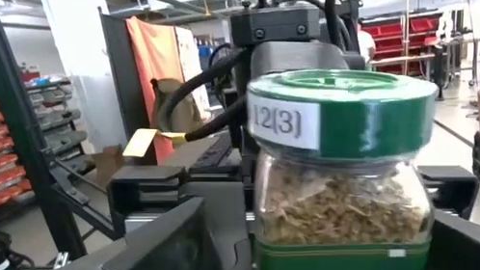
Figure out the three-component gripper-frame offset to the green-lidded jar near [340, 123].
right 0.3 cm, up 3.9 cm and back 2.9 cm

